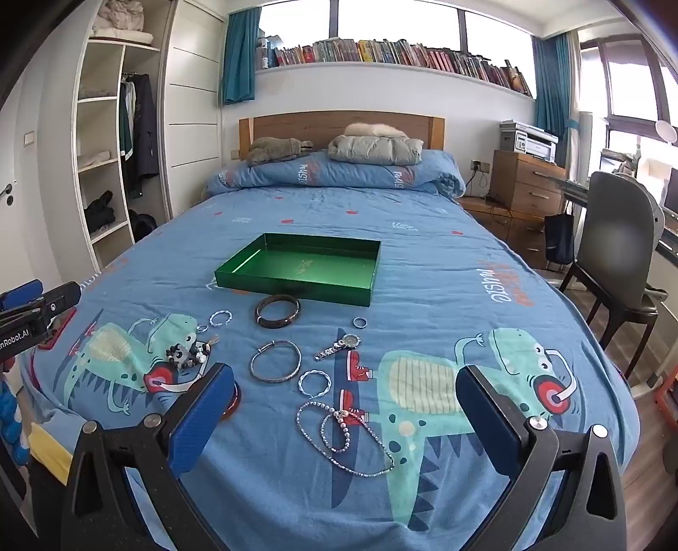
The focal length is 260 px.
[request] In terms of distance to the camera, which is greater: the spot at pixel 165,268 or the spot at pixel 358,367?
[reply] The spot at pixel 165,268
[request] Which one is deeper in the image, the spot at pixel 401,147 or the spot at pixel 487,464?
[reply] The spot at pixel 401,147
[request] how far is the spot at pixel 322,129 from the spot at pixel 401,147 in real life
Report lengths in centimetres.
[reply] 70.7 centimetres
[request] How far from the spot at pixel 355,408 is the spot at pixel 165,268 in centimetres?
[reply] 58.5 centimetres
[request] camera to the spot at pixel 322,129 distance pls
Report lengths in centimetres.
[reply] 166.7 centimetres
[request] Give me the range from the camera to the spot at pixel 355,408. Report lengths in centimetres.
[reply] 27.3 centimetres
